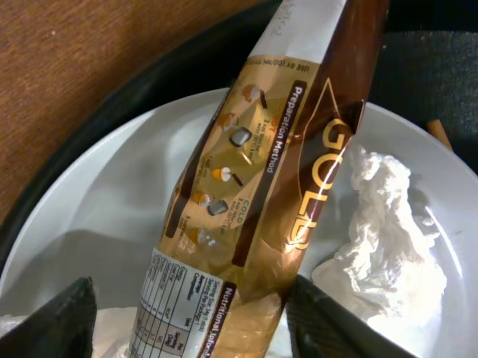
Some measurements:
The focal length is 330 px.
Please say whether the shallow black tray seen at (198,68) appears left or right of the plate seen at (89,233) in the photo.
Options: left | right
right
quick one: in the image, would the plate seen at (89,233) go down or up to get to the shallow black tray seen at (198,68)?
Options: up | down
up
